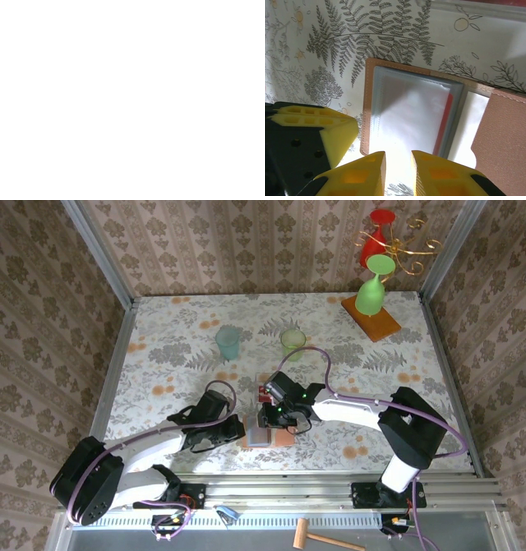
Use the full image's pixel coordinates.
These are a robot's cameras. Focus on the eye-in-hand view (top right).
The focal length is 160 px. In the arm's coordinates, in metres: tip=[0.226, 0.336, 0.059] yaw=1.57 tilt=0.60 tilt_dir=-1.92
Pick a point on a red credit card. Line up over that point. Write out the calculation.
Red credit card: at (444, 117)
Spot straight below the gripper: (420, 136)
Offset right in the picture ≈ 0.017 m
Offset up in the picture ≈ 0.018 m
Picture right, in the arm's axes = (cos(yaw), sin(yaw)) = (cos(1.57), sin(1.57)) = (0.001, 1.000)
Picture up, in the arm's axes = (-sin(yaw), cos(yaw)) = (-1.000, 0.001)
Move = offset right * picture right + offset up * picture up = 0.017 * (0.001, 1.000) + 0.018 * (-1.000, 0.001) = (-0.018, 0.017) m
Goal = tip + move = (0.226, 0.336) + (-0.018, 0.017) = (0.208, 0.353) m
Distance to move = sqrt((-0.018)^2 + 0.017^2) = 0.025 m
Lined up to begin with (within 0.02 m)? 0.025 >= 0.02, so no
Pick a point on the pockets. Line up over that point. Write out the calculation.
Pockets: at (407, 114)
Spot straight below the gripper: (420, 136)
Offset right in the picture ≈ -0.011 m
Offset up in the picture ≈ 0.016 m
Picture right, in the arm's axes = (cos(yaw), sin(yaw)) = (cos(1.57), sin(1.57)) = (0.001, 1.000)
Picture up, in the arm's axes = (-sin(yaw), cos(yaw)) = (-1.000, 0.001)
Move = offset right * picture right + offset up * picture up = -0.011 * (0.001, 1.000) + 0.016 * (-1.000, 0.001) = (-0.016, -0.011) m
Goal = tip + move = (0.226, 0.336) + (-0.016, -0.011) = (0.210, 0.325) m
Distance to move = sqrt((-0.016)^2 + (-0.011)^2) = 0.019 m
Lined up to begin with (within 0.02 m)? 0.019 < 0.02, so yes
